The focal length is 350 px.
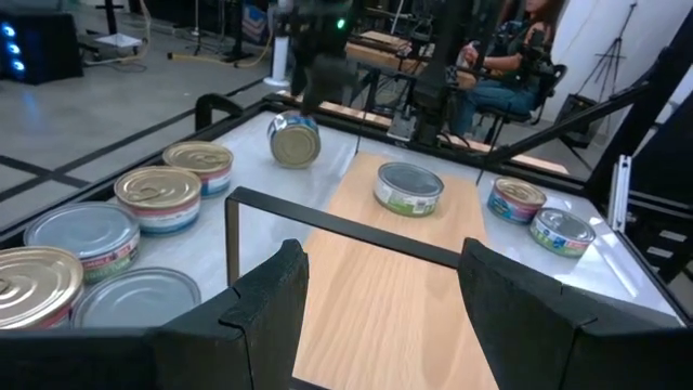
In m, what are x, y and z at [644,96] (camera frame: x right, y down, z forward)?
(0.551, -0.191, 0.647)

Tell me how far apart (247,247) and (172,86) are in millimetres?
4055

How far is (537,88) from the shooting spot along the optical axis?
235.9 centimetres

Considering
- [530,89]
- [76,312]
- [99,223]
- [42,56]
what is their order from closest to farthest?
1. [76,312]
2. [99,223]
3. [530,89]
4. [42,56]

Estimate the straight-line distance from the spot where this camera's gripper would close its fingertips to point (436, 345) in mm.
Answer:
211

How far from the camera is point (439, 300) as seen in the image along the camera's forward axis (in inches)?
13.00

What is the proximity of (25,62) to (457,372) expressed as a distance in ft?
14.21

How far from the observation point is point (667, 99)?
0.63 metres

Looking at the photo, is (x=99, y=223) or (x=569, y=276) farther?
(x=569, y=276)

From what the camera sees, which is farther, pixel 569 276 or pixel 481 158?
pixel 481 158

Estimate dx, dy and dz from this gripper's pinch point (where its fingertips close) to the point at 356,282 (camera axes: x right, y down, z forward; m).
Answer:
(-0.004, 0.059, 0.219)

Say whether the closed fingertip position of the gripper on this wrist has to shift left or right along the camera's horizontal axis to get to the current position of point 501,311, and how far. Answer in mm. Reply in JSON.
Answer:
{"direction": "right", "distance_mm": 25}

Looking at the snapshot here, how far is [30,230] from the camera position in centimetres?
31.8

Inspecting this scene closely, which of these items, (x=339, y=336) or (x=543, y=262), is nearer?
(x=339, y=336)

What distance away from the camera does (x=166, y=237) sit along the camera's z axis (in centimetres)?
39.6

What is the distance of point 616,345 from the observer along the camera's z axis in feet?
0.16

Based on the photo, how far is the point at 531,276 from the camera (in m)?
0.08

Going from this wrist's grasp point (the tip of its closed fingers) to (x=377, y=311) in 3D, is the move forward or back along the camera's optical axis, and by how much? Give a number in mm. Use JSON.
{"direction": "forward", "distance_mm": 194}

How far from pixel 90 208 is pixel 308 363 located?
28.3 centimetres

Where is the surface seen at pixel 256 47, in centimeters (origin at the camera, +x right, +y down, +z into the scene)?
(-137.2, -221.6, 509.1)

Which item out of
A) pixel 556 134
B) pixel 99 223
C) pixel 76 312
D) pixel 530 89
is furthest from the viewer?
pixel 530 89

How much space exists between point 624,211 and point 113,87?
414.5 cm

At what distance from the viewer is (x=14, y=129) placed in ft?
7.94

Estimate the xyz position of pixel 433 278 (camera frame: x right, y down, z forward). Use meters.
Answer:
(0.085, 0.081, 0.356)

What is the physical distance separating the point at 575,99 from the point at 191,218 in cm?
569.5

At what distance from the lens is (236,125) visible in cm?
71.4

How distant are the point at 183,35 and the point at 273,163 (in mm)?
5852
